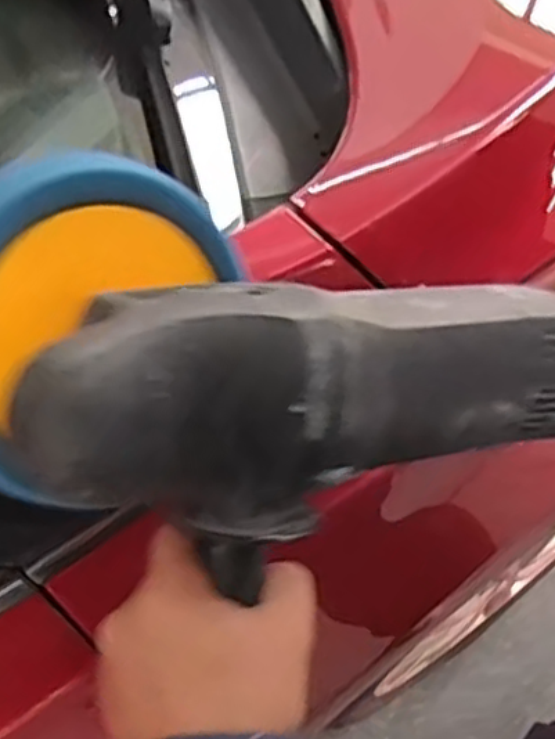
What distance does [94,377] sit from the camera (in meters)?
0.262

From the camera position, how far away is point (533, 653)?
125.9 cm

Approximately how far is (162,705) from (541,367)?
0.709 feet

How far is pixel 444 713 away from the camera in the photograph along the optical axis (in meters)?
1.214

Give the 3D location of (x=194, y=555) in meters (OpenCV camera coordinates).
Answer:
(-0.033, 0.075, 0.329)

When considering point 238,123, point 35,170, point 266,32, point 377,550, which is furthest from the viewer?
point 377,550

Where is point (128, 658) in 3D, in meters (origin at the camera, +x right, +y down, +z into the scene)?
(-0.058, 0.112, 0.311)

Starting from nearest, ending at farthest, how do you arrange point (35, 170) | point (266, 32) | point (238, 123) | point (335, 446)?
point (335, 446)
point (35, 170)
point (238, 123)
point (266, 32)

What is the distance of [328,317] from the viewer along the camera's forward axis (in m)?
0.304

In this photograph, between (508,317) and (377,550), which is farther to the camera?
(377,550)

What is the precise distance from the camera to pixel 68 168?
0.351 m

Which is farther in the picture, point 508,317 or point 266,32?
point 266,32

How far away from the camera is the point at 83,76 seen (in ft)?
1.757

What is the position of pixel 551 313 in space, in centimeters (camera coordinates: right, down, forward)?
(12.0, -2.2, 38.4)

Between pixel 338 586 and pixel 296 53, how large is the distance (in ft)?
1.493

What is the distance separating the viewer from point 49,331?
343mm

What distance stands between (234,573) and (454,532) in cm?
51.0

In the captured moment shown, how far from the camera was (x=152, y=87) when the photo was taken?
0.553 metres

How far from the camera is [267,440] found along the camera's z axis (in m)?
0.301

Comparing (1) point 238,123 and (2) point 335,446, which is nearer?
(2) point 335,446

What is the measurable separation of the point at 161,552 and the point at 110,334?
0.323ft

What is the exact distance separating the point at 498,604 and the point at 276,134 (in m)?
0.809
